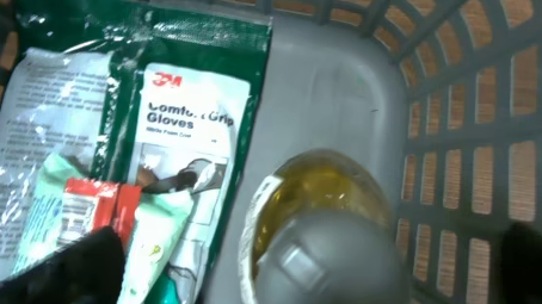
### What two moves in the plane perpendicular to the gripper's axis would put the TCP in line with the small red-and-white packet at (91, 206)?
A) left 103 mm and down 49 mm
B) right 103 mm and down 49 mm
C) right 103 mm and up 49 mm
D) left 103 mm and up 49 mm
A

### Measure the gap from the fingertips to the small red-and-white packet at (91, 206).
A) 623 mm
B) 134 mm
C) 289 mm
B

